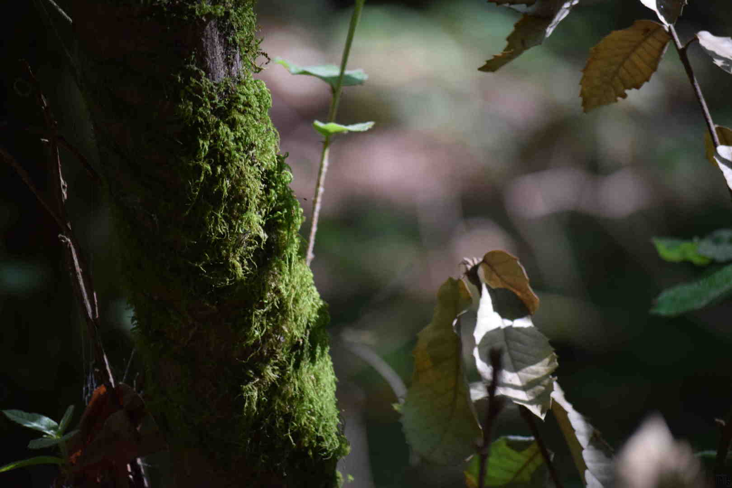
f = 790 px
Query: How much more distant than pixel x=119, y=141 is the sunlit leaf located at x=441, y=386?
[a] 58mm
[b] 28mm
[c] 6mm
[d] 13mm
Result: a
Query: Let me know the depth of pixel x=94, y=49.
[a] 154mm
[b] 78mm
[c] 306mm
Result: c
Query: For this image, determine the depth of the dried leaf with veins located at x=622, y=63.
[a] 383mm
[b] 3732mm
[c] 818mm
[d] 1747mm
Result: a
